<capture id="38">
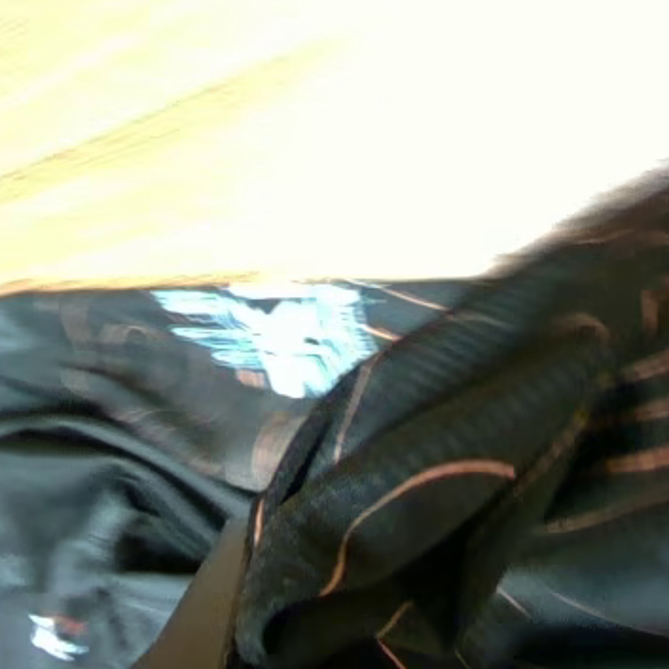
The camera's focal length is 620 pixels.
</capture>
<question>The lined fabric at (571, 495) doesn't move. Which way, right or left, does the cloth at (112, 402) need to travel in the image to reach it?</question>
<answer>right</answer>
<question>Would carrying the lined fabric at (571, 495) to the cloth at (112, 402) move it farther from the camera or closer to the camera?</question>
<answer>farther</answer>
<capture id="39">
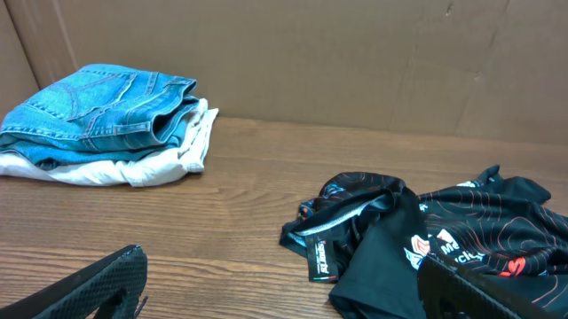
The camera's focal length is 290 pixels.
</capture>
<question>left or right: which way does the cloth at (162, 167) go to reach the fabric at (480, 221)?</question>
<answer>right</answer>
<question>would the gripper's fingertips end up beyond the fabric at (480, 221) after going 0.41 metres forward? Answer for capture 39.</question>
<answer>yep</answer>
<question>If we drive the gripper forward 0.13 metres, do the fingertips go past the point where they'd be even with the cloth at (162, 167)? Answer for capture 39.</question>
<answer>nope</answer>
